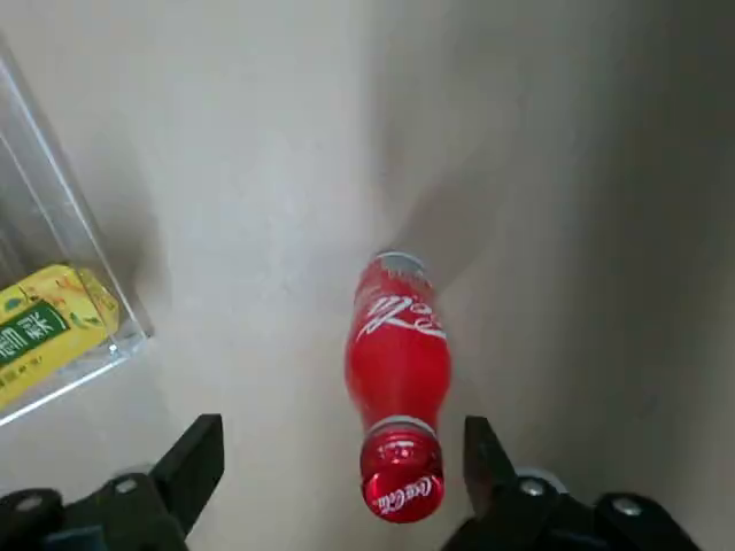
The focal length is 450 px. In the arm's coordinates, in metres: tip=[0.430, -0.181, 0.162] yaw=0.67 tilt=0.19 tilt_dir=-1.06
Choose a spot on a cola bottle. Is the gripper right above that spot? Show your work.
Cola bottle: pixel (395, 346)
Going straight down, the gripper lands at: (356, 360)
Gap right in the picture ≈ 0.017 m
Gap up in the picture ≈ 0.008 m
Picture right, in the arm's axes = (cos(yaw), sin(yaw)) = (cos(0.67), sin(0.67)) = (0.784, 0.621)
Picture up, in the arm's axes = (-sin(yaw), cos(yaw)) = (-0.621, 0.784)
Move = gap right * picture right + gap up * picture up = 0.017 * (0.784, 0.621) + 0.008 * (-0.621, 0.784) = (0.008, 0.017) m
Goal = tip + move = (0.430, -0.181) + (0.008, 0.017) = (0.438, -0.164) m
Length of the move = sqrt(0.008^2 + 0.017^2) = 0.019 m
Lined up (within 0.02 m)? 0.019 < 0.02, so yes
